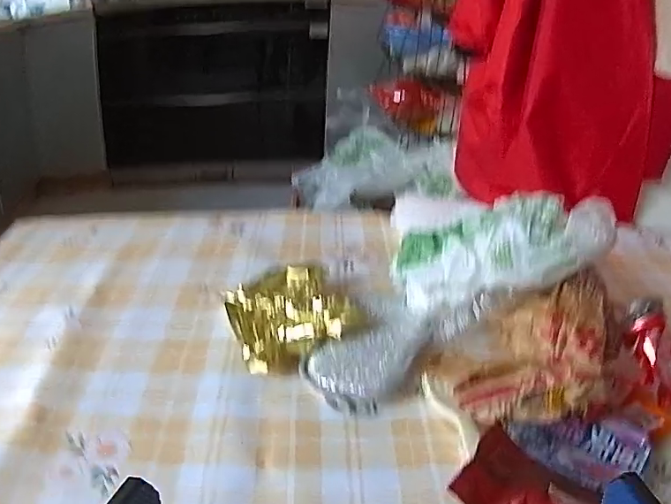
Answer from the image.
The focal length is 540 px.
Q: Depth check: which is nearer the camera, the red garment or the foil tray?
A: The foil tray
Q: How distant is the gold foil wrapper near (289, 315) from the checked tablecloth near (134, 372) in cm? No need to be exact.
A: Approximately 15 cm
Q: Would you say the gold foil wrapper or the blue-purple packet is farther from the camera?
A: The gold foil wrapper
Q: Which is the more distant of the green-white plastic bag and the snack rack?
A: The snack rack
